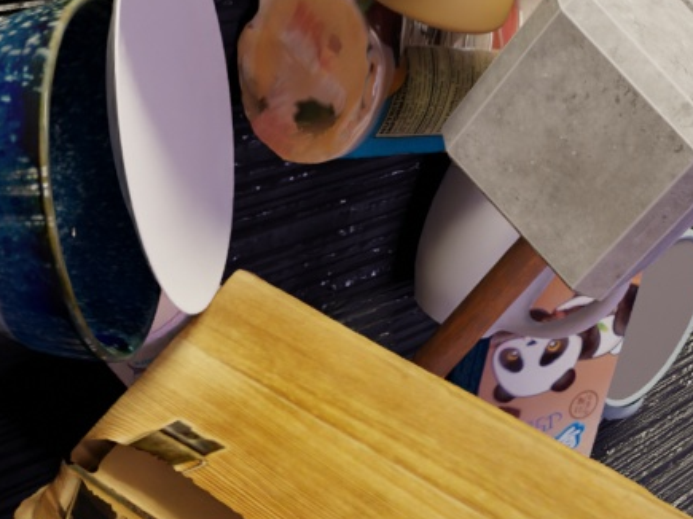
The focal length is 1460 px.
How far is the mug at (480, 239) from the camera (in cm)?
69.7
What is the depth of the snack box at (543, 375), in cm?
80.2
